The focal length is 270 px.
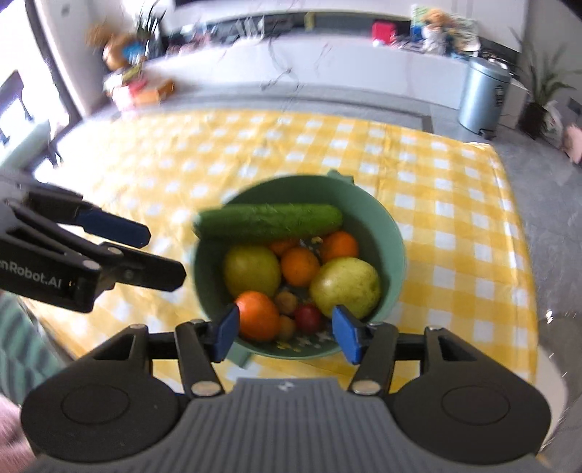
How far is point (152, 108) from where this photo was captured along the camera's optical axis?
1.718m

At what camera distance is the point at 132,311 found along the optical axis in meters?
0.310

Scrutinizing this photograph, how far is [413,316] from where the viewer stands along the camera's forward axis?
0.269 metres

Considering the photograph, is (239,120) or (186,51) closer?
(239,120)

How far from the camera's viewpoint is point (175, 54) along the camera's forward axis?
5.354 feet

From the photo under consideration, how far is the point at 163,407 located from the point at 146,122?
79.5 cm

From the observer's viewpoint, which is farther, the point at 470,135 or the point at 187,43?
the point at 187,43

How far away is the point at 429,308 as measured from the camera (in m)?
0.271

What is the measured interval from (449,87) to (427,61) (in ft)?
0.672

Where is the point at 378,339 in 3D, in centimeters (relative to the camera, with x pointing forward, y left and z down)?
(8.6, -3.1, 3.3)

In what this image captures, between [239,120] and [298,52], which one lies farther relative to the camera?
[298,52]

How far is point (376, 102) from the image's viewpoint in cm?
135.0

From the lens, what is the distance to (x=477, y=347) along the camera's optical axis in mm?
233

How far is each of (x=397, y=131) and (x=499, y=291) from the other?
0.353 metres

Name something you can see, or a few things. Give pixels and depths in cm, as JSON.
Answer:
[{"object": "yellow checked tablecloth", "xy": [454, 203], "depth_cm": 35.2}, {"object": "long cucumber", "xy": [268, 219], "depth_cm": 25.5}, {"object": "small red fruit", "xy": [309, 316], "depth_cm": 26.2}, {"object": "green bowl", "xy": [395, 250], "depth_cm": 24.0}]

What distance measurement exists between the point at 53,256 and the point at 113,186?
510 mm

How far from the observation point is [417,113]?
4.147 feet

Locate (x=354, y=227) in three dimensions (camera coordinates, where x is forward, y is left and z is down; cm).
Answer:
(29.7, -7.5, -1.9)
